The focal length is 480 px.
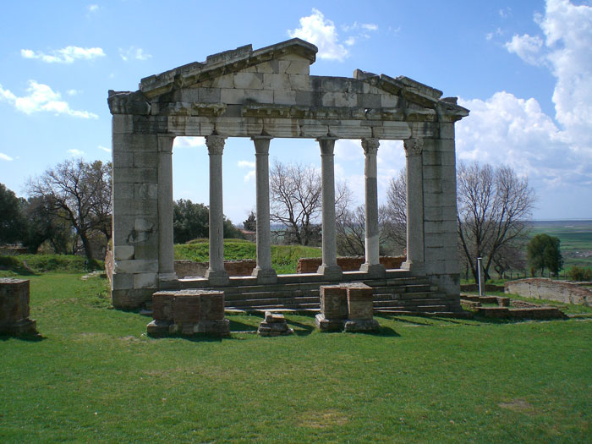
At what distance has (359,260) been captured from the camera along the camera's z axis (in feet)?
67.2

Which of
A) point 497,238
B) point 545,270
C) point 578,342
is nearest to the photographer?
point 578,342

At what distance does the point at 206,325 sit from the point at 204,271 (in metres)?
11.8

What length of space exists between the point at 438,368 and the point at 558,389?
186 cm

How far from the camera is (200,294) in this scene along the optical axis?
35.6 feet

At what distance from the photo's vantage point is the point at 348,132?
1588 cm

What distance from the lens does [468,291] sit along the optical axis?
26422mm

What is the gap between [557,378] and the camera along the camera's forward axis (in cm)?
800

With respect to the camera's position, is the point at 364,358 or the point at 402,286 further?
the point at 402,286

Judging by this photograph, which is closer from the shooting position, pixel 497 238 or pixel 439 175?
pixel 439 175

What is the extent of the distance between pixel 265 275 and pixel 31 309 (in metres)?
6.72

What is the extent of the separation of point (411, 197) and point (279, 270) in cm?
817

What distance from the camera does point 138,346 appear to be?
385 inches

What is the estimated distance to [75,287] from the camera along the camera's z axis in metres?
18.2

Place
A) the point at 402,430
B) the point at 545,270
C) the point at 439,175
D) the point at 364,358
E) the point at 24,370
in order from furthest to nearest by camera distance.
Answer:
1. the point at 545,270
2. the point at 439,175
3. the point at 364,358
4. the point at 24,370
5. the point at 402,430

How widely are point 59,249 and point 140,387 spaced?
4466 cm

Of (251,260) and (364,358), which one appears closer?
(364,358)

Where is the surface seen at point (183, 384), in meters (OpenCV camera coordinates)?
(-1.74, 2.50, 7.31)

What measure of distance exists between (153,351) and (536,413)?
6724mm

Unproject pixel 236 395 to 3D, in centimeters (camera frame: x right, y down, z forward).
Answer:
(-86, 251, 689)

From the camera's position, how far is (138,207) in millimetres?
14422

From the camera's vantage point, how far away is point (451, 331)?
12.0 m

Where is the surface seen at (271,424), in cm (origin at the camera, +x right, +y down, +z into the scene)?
(-31, 252, 591)
